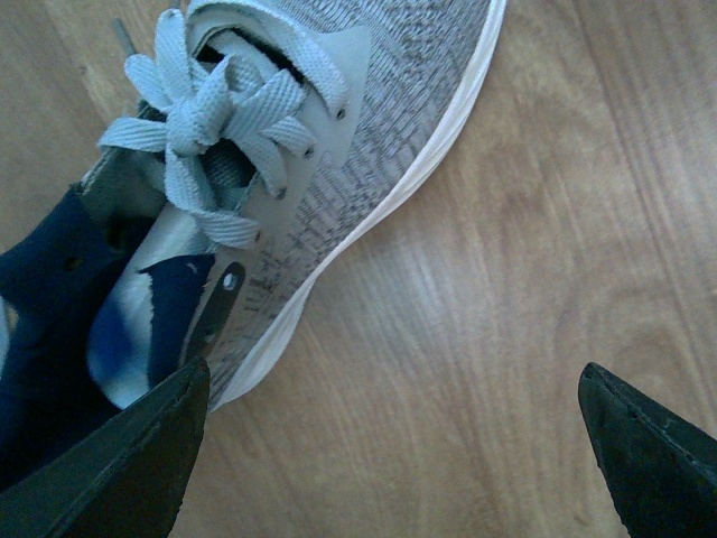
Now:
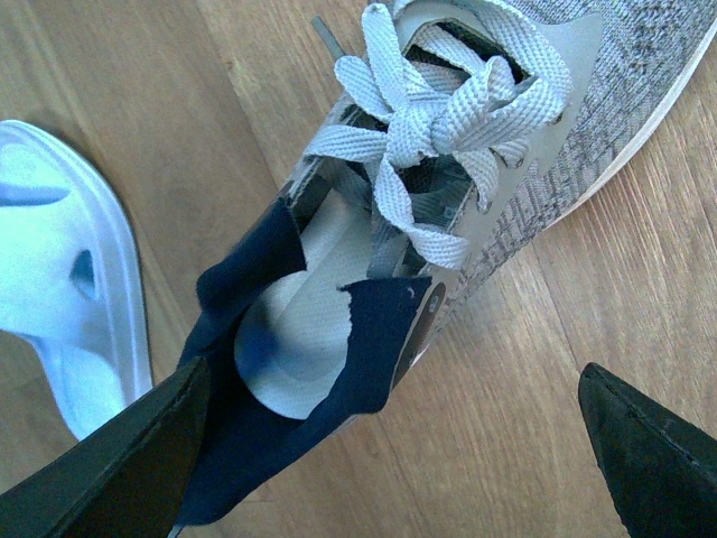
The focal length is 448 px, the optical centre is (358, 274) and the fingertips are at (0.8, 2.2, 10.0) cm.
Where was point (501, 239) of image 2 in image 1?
[312, 226]
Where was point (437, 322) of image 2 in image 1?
[250, 303]
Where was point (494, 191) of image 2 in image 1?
[282, 178]
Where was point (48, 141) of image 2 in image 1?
out of view
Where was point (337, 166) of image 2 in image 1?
[144, 160]
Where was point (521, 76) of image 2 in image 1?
[297, 78]
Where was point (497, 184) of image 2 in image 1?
[284, 172]
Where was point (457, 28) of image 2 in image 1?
[249, 34]
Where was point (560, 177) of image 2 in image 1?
[361, 169]
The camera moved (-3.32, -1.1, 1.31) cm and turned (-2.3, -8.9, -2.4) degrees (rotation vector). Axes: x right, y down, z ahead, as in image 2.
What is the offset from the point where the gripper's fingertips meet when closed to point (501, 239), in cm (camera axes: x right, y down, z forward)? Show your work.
Match in image 1: (312, 226)
Lens distortion: small
Without the rotation = (312, 226) rotated by (2.3, 8.9, 2.4) degrees = (384, 207)
Disparity in x = 384 − 501 = -117 px
Pixels from centre = 384 − 358 = 26 px
Depth = (focal length × move right − pixels from centre × move ahead) ÷ disparity = (448 × (-3.32) − 26 × 1.31) ÷ (-117) = (-1487.36 − 34.06) ÷ (-117) = -1521.42 ÷ (-117) = 13.0 cm
Right of the camera = (x − centre x) × depth ÷ focal length = (501 − 358) × 13.0 ÷ 448 = 4.1 cm
Down from the camera = (y − centre y) × depth ÷ focal length = (239 − 274) × 13.0 ÷ 448 = -1.0 cm
From the fingertips = (right, down, depth) − fingertips = (4.1, -1.0, 13.0) − (0.8, 2.2, 10.0) = (3.3, -3.2, 3.0) cm
Between the fingers? no
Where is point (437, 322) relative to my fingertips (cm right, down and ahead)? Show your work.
Match in image 1: (250, 303)
Lens distortion: small
Without the rotation = (250, 303) rotated by (2.3, 8.9, 2.4) degrees = (321, 281)
Disparity in x = 321 − 437 = -116 px
Pixels from centre = 321 − 358 = -37 px
Depth = (focal length × move right − pixels from centre × move ahead) ÷ disparity = (448 × (-3.32) − (-37) × 1.31) ÷ (-116) = (-1487.36 − (-48.47)) ÷ (-116) = -1438.89 ÷ (-116) = 12.4 cm
Right of the camera = (x − centre x) × depth ÷ focal length = (437 − 358) × 12.4 ÷ 448 = 2.2 cm
Down from the camera = (y − centre y) × depth ÷ focal length = (322 − 274) × 12.4 ÷ 448 = 1.3 cm
From the fingertips = (right, down, depth) − fingertips = (2.2, 1.3, 12.4) − (0.8, 2.2, 10.0) = (1.4, -0.9, 2.4) cm
Between the fingers? no
